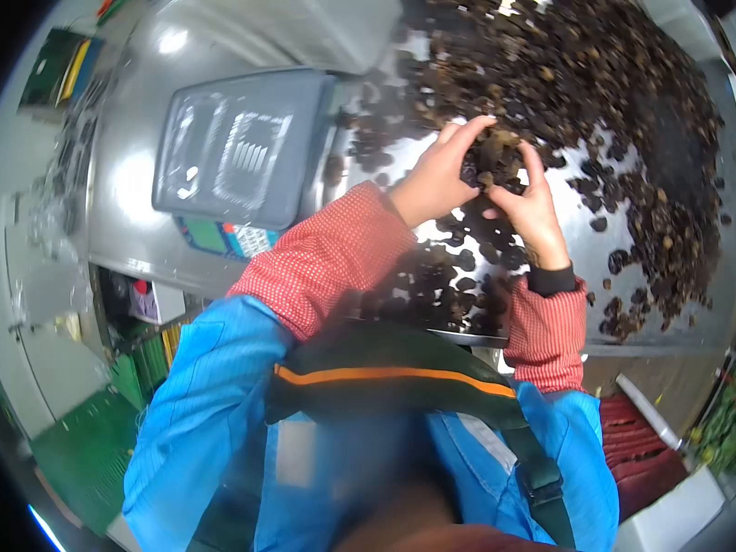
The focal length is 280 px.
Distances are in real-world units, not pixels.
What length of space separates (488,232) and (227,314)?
0.408 metres

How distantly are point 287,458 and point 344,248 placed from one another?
0.200 metres

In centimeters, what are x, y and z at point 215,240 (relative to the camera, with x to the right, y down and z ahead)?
(-28.8, -6.6, 47.4)

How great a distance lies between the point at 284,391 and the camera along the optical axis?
20.3 cm

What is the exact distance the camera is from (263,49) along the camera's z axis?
1.090ft

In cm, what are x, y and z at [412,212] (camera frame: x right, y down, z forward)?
(4.5, -6.5, 28.0)

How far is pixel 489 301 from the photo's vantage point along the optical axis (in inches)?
18.54

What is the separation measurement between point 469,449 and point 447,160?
0.268m

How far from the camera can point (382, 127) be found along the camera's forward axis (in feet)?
1.423

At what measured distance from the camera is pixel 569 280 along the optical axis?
10.58 inches

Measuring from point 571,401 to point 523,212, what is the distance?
0.741 feet

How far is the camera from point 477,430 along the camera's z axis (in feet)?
0.599

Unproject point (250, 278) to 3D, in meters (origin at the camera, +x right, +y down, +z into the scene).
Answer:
(-0.128, 0.003, 0.288)

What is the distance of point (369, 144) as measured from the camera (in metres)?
0.436

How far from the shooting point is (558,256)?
26.1 cm

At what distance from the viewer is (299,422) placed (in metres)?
0.158

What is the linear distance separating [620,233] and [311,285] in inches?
21.72

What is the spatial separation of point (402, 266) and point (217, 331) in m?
0.325
